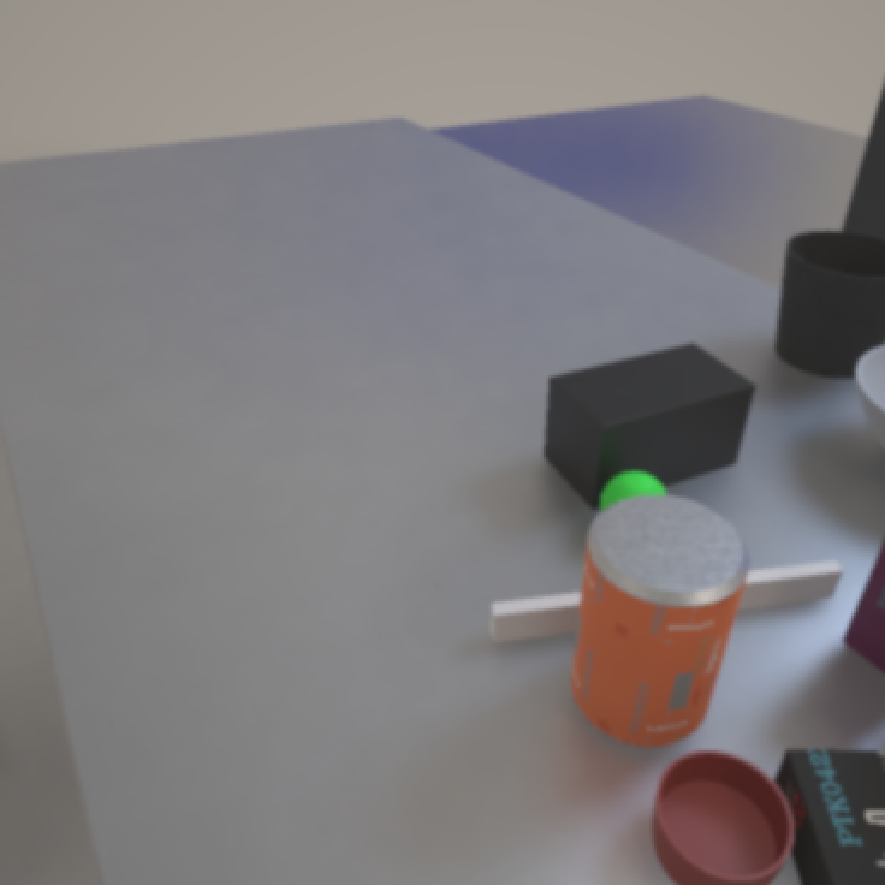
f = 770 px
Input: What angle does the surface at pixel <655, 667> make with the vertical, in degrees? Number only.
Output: 0
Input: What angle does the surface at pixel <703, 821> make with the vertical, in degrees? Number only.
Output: 90
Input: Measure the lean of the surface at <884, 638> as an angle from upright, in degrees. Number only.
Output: 0
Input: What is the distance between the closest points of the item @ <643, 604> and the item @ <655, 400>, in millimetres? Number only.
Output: 113
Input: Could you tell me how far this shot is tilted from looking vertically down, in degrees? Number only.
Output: 55
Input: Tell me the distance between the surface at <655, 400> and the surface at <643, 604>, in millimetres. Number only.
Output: 224
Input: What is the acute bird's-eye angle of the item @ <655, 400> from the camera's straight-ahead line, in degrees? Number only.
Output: 68
